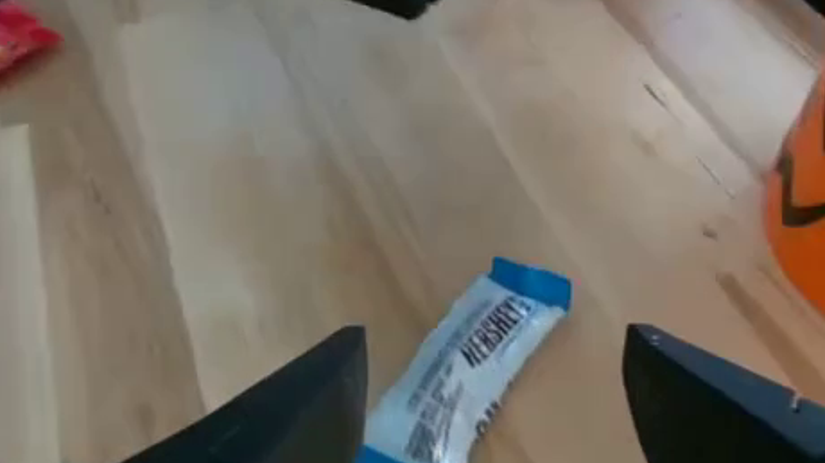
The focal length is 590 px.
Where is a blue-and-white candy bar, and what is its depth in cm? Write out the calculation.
Location: (465, 383)
Edge pixels: (413, 357), (497, 406)
Apparent span = √((497 − 413)² + (406 − 357)²) = 97 px
Physical span ≈ 3.1 cm
Depth = focal length × physical span ÷ apparent span = 590 × 3.1 ÷ 97 = 18.9 cm
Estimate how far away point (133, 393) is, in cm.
18.8
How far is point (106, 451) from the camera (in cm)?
17.9
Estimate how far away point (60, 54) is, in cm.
26.7
